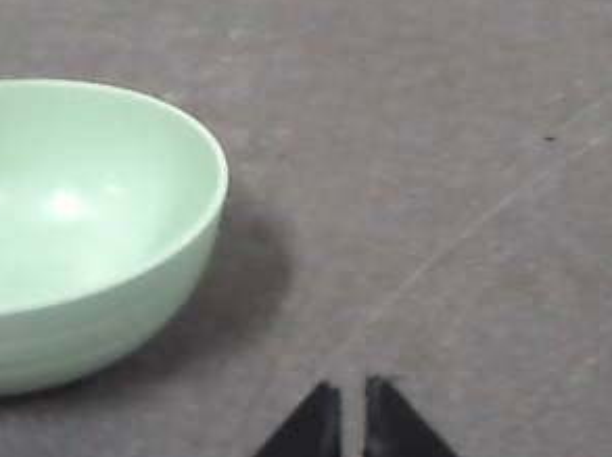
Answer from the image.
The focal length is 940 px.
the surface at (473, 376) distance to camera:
31.4 centimeters
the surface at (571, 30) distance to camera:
57.0 centimeters
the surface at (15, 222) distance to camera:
36.9 centimeters
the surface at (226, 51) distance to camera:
52.2 centimeters
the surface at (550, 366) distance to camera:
31.9 centimeters
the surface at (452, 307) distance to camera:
34.3 centimeters
